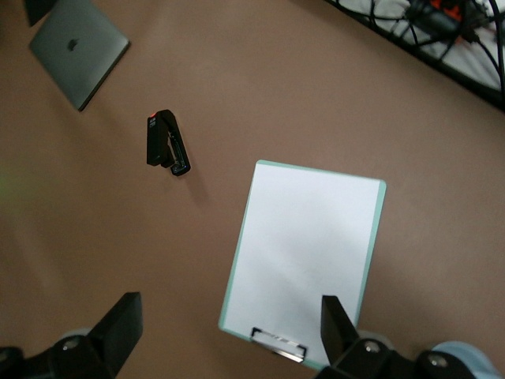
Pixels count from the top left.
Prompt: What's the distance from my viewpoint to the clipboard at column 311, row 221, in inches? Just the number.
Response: 19.9

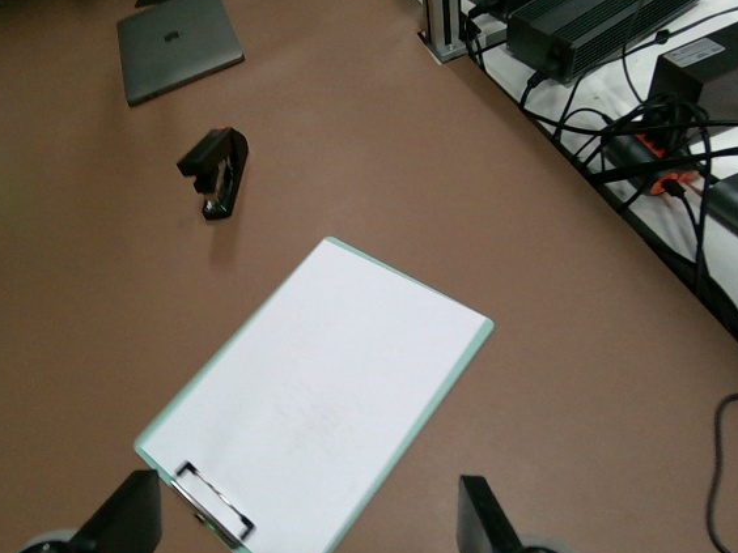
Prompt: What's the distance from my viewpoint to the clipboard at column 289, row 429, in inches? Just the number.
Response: 18.7

